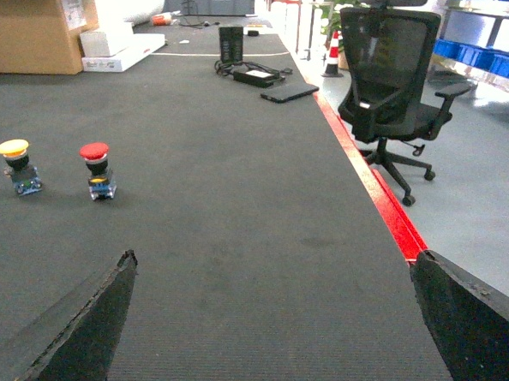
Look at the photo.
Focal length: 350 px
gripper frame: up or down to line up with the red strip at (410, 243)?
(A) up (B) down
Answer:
(B) down
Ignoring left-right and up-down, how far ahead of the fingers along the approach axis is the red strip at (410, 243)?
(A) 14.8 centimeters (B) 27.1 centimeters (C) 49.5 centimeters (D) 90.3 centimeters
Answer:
(B) 27.1 centimeters
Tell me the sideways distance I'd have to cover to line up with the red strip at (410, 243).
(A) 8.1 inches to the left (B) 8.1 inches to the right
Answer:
(B) 8.1 inches to the right
